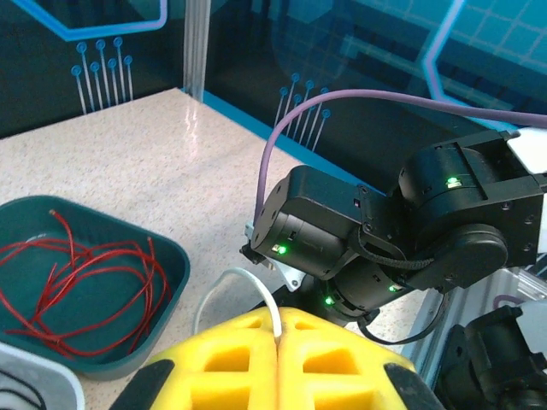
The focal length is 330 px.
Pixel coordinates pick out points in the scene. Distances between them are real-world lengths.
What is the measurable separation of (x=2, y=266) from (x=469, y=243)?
490mm

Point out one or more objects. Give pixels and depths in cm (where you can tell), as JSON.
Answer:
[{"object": "white tray", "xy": [38, 383], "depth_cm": 30.1}, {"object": "red cables", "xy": [78, 278]}, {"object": "white cable", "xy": [272, 313]}]

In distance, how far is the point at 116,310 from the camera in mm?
392

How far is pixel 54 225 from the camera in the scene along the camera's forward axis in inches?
17.13

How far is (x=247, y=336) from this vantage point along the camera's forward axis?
0.07 m

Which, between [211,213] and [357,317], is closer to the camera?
[357,317]

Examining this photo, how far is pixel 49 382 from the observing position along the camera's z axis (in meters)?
0.29

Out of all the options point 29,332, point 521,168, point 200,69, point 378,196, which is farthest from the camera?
point 200,69

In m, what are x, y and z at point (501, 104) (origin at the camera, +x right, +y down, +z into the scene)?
(0.349, -0.153, 0.505)

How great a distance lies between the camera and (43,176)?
1.714 feet

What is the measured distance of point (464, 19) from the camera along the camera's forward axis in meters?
0.48

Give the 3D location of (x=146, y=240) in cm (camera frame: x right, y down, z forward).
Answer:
(-15.6, 4.4, 40.9)

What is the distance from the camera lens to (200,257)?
475mm

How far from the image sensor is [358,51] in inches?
23.35

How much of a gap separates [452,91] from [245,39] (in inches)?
17.07

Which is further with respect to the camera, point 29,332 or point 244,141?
point 244,141

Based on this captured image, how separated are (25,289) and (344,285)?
1.225 ft

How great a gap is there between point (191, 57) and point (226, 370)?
844mm
